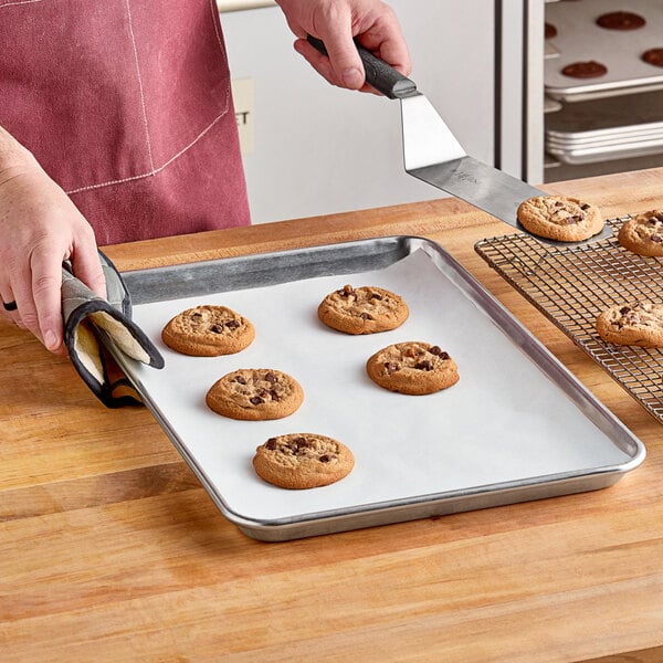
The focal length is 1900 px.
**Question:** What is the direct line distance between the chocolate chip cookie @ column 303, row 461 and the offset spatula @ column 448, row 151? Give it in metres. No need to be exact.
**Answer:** About 0.5m

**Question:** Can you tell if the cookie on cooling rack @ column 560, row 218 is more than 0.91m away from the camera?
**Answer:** Yes

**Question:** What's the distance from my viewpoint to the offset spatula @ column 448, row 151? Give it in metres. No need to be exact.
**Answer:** About 1.8m

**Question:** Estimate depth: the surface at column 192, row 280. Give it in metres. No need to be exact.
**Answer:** About 1.8m

